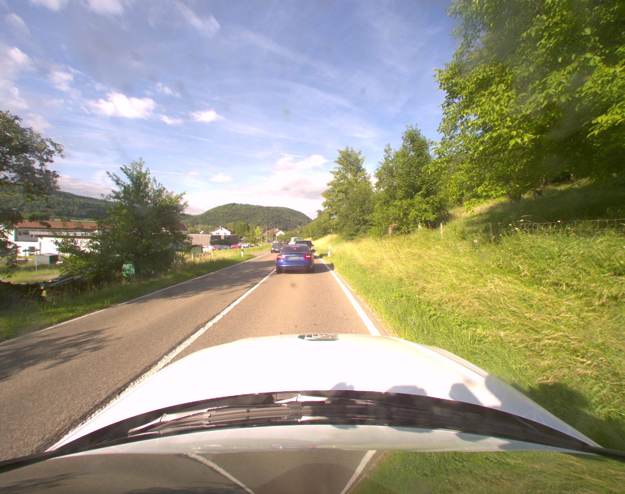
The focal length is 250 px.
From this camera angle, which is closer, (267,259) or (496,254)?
(496,254)

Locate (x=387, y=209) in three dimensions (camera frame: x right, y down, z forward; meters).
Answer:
(5.20, -2.53, 16.90)

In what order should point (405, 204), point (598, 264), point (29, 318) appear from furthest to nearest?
point (405, 204) → point (29, 318) → point (598, 264)

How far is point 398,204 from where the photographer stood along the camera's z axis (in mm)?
16042

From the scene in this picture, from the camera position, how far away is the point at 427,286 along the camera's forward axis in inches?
245

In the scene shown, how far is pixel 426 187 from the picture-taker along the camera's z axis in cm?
1568

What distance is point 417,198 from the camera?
655 inches

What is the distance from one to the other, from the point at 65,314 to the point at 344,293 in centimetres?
638

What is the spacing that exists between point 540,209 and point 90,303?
17.8m

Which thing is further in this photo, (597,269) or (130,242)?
(130,242)

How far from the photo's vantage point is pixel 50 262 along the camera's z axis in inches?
1365

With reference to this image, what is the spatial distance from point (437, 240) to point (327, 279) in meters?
5.67

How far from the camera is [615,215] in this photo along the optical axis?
6.86 metres

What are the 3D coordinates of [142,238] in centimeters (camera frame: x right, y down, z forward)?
(-792, -37, 1158)

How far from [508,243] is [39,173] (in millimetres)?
14375

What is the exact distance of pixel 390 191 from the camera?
1707 cm

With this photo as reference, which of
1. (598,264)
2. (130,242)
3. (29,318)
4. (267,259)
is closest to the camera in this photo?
(598,264)

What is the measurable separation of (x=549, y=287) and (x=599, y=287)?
0.87 meters

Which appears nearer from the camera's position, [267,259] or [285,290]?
[285,290]

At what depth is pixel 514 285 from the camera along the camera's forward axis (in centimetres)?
531

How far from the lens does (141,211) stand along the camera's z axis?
1109 centimetres

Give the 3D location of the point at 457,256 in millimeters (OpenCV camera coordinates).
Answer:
(4818, 315, 8169)

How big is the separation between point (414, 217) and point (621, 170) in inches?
344
